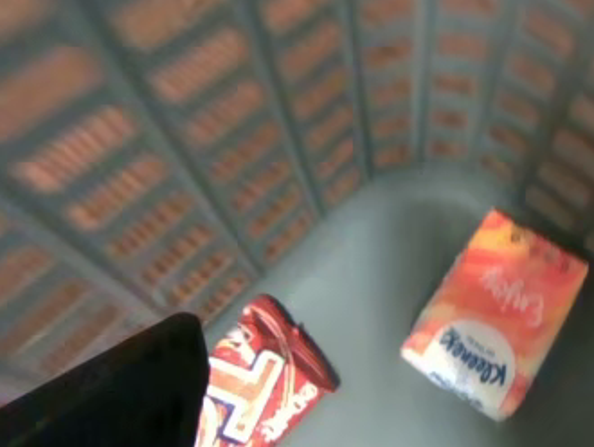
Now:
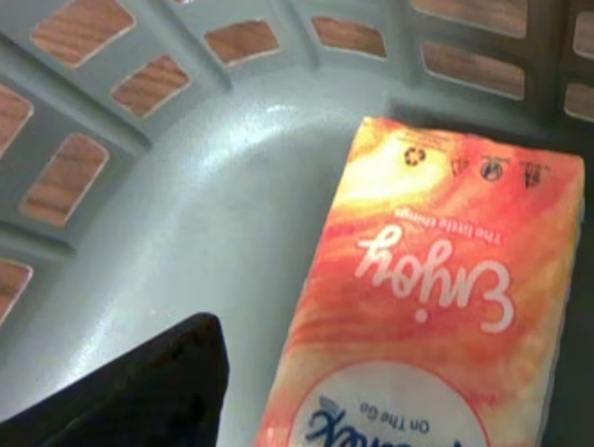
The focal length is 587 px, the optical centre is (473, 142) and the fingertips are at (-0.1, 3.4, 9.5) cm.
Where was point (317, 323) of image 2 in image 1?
[453, 295]
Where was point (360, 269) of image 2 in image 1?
[480, 279]
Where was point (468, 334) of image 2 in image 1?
[520, 323]
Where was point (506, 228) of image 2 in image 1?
[548, 285]
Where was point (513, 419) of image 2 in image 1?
[529, 365]
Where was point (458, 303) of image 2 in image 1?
[520, 308]
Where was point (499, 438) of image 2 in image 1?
[521, 370]
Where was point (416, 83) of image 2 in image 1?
[517, 202]
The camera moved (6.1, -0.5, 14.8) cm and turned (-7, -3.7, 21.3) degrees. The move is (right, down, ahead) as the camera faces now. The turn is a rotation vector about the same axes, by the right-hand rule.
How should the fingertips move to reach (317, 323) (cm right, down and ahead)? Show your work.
Same point in image 1: (453, 295)
Lens distortion: small
Corrected for the turn = (453, 295) rotated by (7, 3.7, -21.3) degrees = (533, 212)
Disparity in x = 533 − 317 = 216 px
Pixels from centre = 533 − 473 = 60 px
Depth = (focal length × move right − pixels from centre × move ahead) ÷ disparity = (587 × 6.1 − 60 × 14.8) ÷ 216 = (3580.7 − 888) ÷ 216 = 2692.7 ÷ 216 = 12.5 cm
Right of the camera = (x − centre x) × depth ÷ focal length = (317 − 473) × 12.5 ÷ 587 = -3.3 cm
Down from the camera = (y − centre y) × depth ÷ focal length = (323 − 142) × 12.5 ÷ 587 = 3.9 cm
Offset = (right, down, depth) − fingertips = (-3.3, 3.9, 12.5) − (-0.1, 3.4, 9.5) = (-3.2, 0.5, 3.0) cm
Is that point where the fingertips would close? no
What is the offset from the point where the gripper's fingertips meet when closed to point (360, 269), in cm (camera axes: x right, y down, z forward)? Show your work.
Same point in image 1: (480, 279)
Lens distortion: small
Corrected for the turn = (480, 279) rotated by (7, 3.7, -21.3) degrees = (552, 189)
Disparity in x = 552 − 360 = 192 px
Pixels from centre = 552 − 473 = 79 px
Depth = (focal length × move right − pixels from centre × move ahead) ÷ disparity = (587 × 6.1 − 79 × 14.8) ÷ 192 = (3580.7 − 1169.2) ÷ 192 = 2411.5 ÷ 192 = 12.6 cm
Right of the camera = (x − centre x) × depth ÷ focal length = (360 − 473) × 12.6 ÷ 587 = -2.4 cm
Down from the camera = (y − centre y) × depth ÷ focal length = (269 − 142) × 12.6 ÷ 587 = 2.7 cm
Offset = (right, down, depth) − fingertips = (-2.4, 2.7, 12.6) − (-0.1, 3.4, 9.5) = (-2.3, -0.7, 3.1) cm
Is that point where the fingertips would close? no
